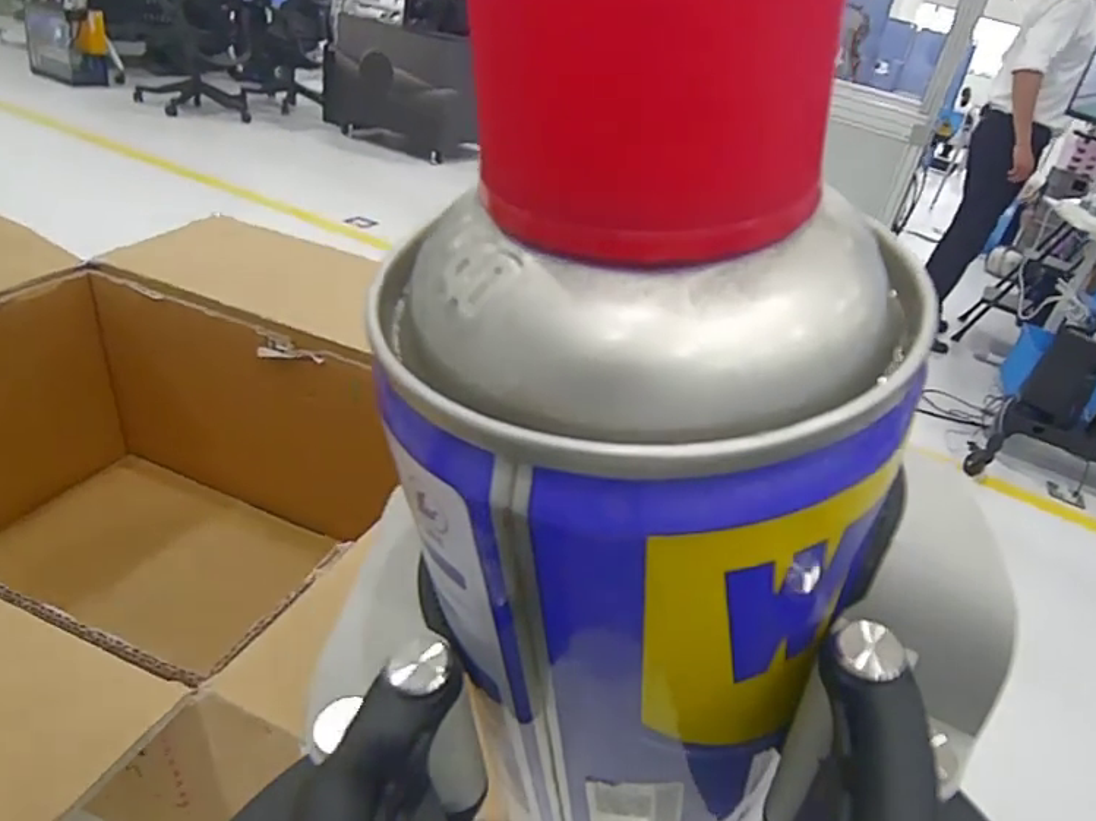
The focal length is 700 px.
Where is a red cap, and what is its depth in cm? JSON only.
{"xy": [656, 40], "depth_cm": 5.5}
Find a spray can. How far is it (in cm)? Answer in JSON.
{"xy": [641, 435], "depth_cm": 6.7}
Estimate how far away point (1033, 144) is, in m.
2.669
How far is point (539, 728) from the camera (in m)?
0.097
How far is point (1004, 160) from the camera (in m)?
2.823
